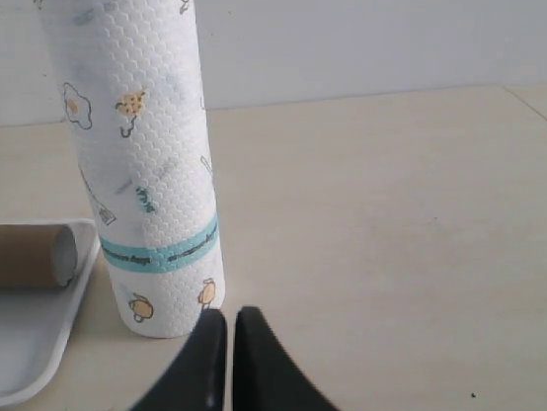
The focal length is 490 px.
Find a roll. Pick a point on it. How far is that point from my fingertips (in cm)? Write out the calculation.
Where the fingertips would meet: at (232, 341), depth ≈ 12.0 cm
Roll: at (122, 50), depth ≈ 23.6 cm
Forward = object depth − fingertip depth = 23.6 − 12.0 = 11.6 cm
Right of the fingertips ≈ -5.3 cm
Down from the fingertips ≈ -11.0 cm
Straight-line distance = √(forward² + right² + down²) = √(11.6² + (-5.3)² + (-11.0)²) = 16.8 cm
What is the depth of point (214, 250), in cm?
33.5
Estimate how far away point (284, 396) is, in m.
0.078
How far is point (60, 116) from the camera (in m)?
0.680
